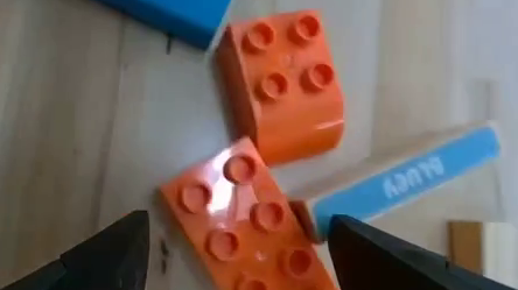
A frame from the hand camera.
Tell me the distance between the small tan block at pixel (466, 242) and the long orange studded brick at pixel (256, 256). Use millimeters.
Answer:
~86 millimeters
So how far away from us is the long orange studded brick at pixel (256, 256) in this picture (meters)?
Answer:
~0.110 meters
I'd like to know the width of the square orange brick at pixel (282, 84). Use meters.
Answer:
~0.034 meters
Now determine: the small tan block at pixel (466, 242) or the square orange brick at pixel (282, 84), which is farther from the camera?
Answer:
the small tan block
